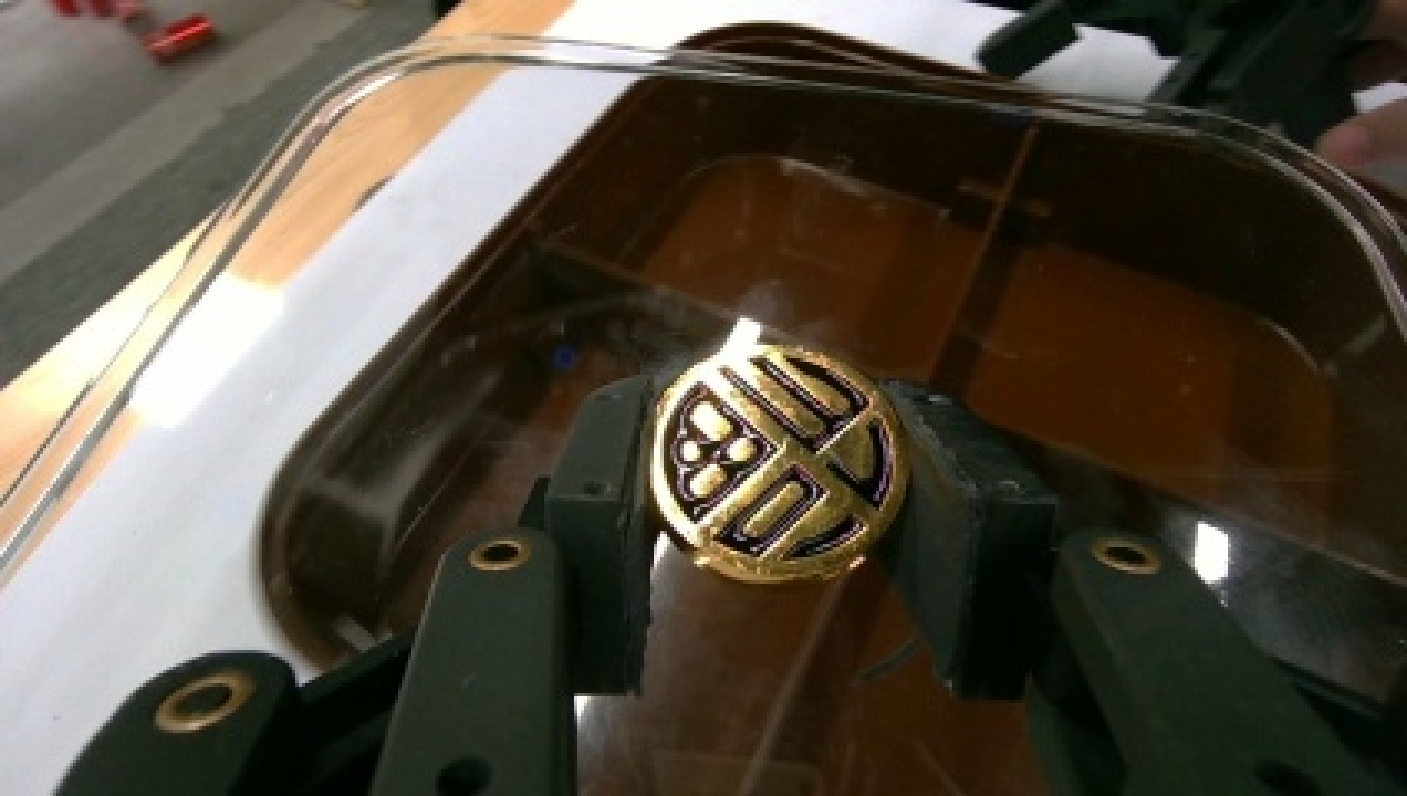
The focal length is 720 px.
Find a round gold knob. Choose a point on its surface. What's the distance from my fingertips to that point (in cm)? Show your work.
Where the fingertips would meet: at (765, 446), depth ≈ 11.4 cm
Round gold knob: at (768, 462), depth ≈ 9.2 cm
Forward = object depth − fingertip depth = 9.2 − 11.4 = -2.2 cm
Right of the fingertips ≈ -0.1 cm
Down from the fingertips ≈ 0.1 cm
Distance = √(forward² + right² + down²) = √((-2.2)² + (-0.1)² + 0.1²) = 2.2 cm
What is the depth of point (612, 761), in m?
0.188
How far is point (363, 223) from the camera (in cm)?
29.9
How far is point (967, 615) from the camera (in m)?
0.076
